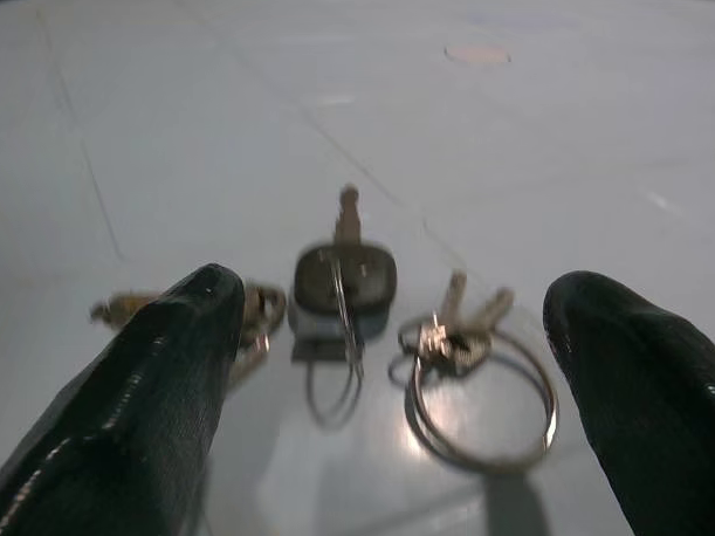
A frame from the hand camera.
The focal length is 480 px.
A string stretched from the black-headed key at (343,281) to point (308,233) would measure 3.9 centimeters.
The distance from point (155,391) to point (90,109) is 23.4 centimeters.
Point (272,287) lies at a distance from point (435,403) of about 6.3 centimeters.
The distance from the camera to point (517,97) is 28.9 centimeters.
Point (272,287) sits 15.6 centimeters from the camera.
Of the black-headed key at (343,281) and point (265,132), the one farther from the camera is point (265,132).
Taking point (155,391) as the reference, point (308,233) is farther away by 11.6 centimeters.
